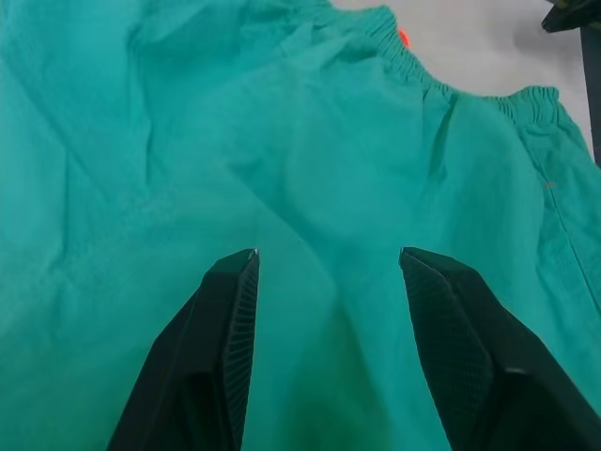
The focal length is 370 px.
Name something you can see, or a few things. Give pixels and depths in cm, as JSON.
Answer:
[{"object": "fabric", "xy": [310, 142], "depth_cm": 15.8}]

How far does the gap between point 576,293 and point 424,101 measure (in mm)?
119

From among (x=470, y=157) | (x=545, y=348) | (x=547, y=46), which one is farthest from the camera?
(x=547, y=46)

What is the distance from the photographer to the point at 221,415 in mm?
63

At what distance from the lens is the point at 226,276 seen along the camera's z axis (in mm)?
86

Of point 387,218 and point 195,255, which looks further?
point 387,218

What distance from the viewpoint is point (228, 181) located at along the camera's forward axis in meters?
0.140

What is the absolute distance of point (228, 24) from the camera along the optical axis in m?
0.190

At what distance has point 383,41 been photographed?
0.682 ft

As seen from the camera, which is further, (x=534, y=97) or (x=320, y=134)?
(x=534, y=97)

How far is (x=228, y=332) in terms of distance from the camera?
6.6 cm

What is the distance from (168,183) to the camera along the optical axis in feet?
0.447

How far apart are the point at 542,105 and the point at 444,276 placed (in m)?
0.199

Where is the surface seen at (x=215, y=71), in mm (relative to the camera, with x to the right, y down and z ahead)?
(-42, -77, 182)

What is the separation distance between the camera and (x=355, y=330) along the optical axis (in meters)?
0.125

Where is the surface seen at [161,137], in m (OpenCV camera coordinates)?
(-0.057, -0.037, 0.150)

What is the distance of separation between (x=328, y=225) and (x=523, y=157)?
0.104 metres

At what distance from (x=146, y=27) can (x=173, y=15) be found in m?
0.016
